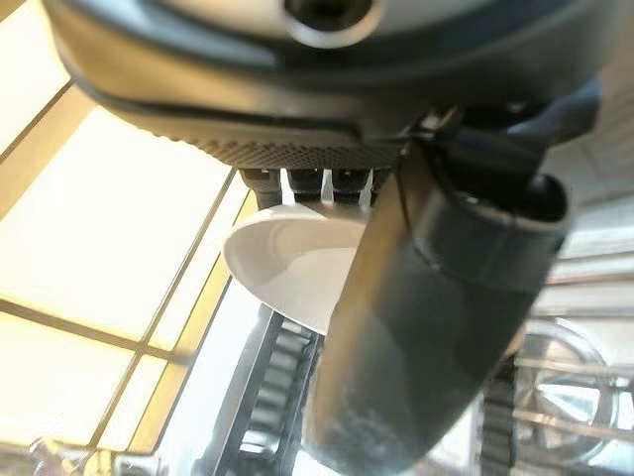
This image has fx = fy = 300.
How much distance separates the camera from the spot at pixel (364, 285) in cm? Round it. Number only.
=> 7
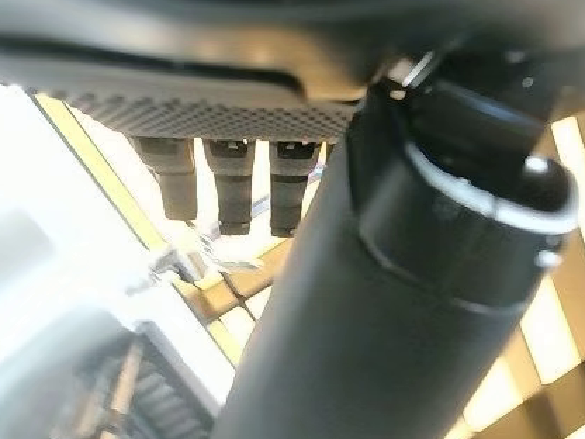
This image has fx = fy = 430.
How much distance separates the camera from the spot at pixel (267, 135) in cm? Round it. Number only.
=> 9
